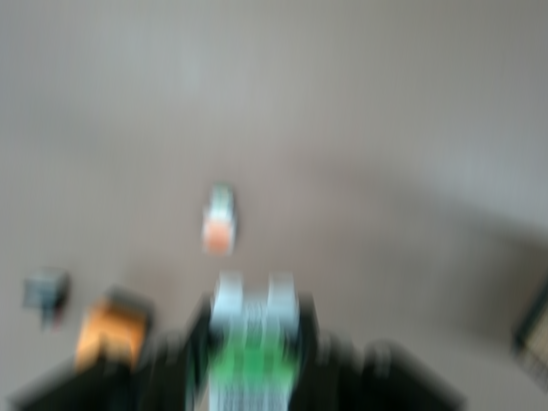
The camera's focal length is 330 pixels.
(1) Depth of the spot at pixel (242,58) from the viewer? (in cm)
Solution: Somewhere near 39.8 cm.
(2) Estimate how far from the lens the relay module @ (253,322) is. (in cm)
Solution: Roughly 14.1 cm.
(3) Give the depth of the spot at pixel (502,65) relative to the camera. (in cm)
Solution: 37.8 cm or so.
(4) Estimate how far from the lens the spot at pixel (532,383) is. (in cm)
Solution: Around 47.3 cm.
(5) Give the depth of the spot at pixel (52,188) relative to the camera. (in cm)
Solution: About 45.7 cm.
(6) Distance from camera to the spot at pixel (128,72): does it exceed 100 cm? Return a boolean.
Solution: false
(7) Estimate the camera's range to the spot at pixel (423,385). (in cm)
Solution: Somewhere near 9.6 cm.
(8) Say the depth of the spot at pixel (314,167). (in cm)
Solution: Looks like 42.3 cm.
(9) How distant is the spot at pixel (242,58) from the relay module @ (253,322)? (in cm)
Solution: 34.6 cm
